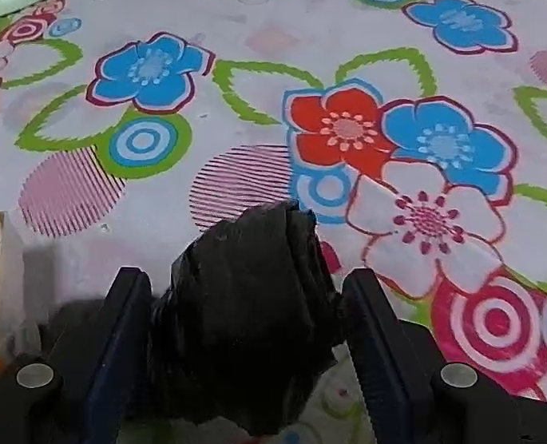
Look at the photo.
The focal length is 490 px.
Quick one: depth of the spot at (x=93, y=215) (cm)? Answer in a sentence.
Looking through the camera, the spot at (x=93, y=215) is about 20.8 cm away.
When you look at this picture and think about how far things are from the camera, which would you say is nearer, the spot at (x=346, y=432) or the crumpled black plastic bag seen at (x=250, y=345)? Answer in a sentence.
Comparing the spot at (x=346, y=432) with the crumpled black plastic bag seen at (x=250, y=345), the nearer to the camera is the crumpled black plastic bag seen at (x=250, y=345).
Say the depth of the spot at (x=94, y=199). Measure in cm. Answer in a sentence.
The camera sees the spot at (x=94, y=199) at a depth of 21.4 cm.
